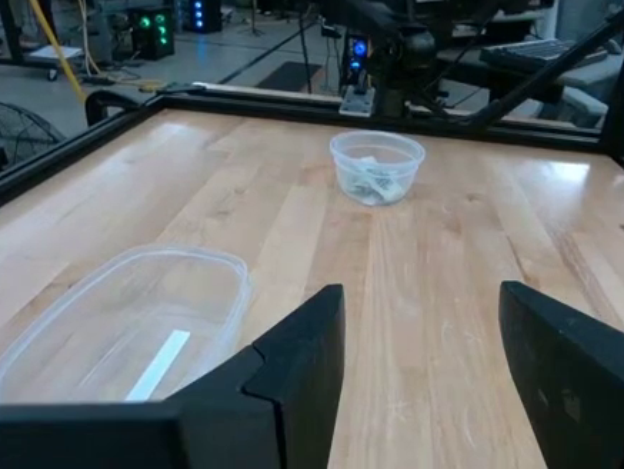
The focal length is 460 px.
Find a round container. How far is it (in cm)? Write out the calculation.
Pixel: (370, 166)
Endpoints: (336, 168), (417, 168)
Apparent size = 417 - 336 = 81 px
Real size ~ 8.9 cm
Distance from the camera = focal length * real size / apparent size = 460 * 8.9 / 81 = 50.5 cm
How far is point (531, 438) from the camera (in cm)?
27.1
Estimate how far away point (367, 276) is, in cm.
39.5
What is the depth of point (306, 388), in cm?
7.0
